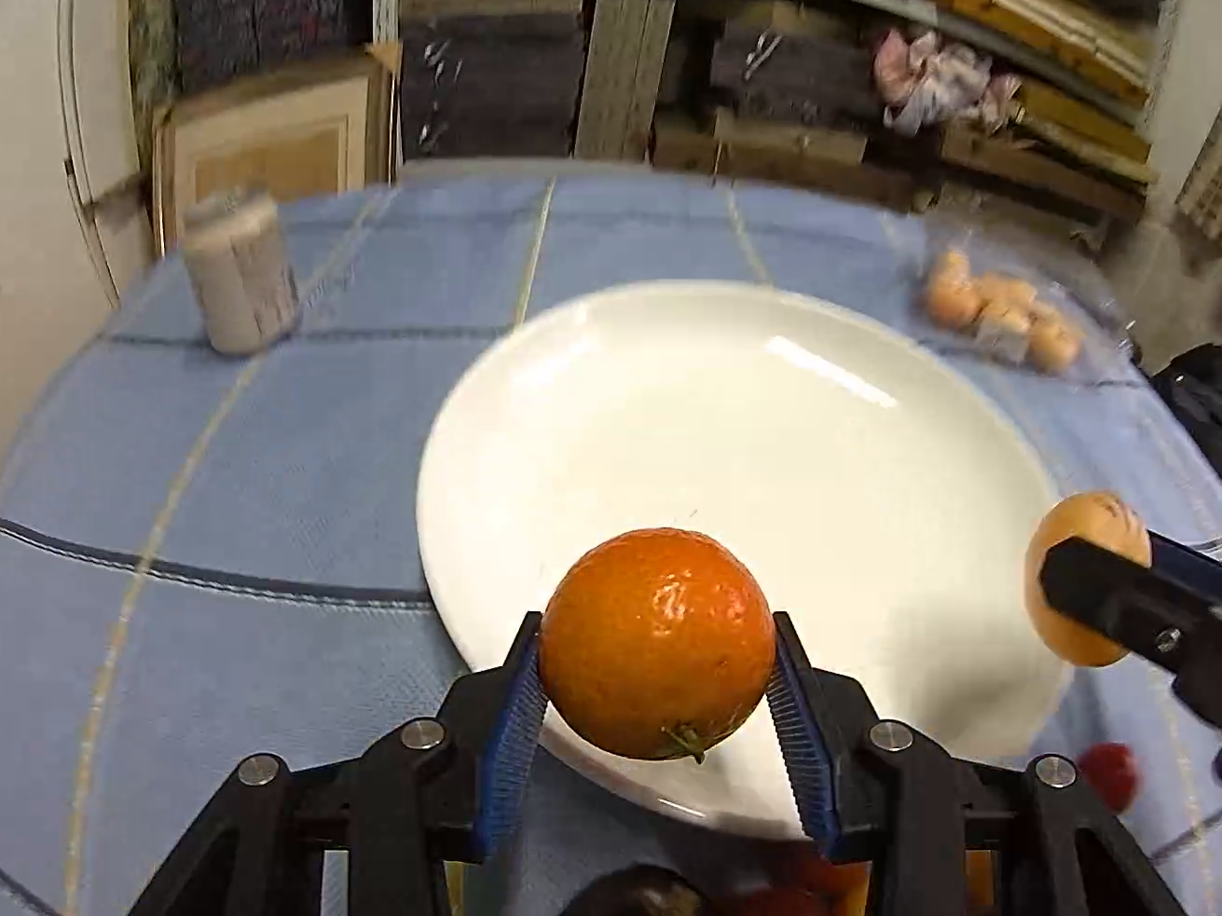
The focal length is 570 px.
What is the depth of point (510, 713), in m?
0.083
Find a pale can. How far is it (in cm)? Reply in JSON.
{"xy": [237, 285], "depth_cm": 23.6}
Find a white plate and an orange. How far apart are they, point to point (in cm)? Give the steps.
White plate: at (564, 425), depth ≈ 23.7 cm
Orange: at (657, 644), depth ≈ 9.1 cm
Difference across the image ≈ 6.3 cm
Depth difference = 23.7 - 9.1 = 14.6 cm
Distance = √(difference across the image² + depth difference²) = √(6.3² + 14.6²) = 15.9 cm
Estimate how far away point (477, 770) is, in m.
0.070
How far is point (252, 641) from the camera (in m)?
0.163
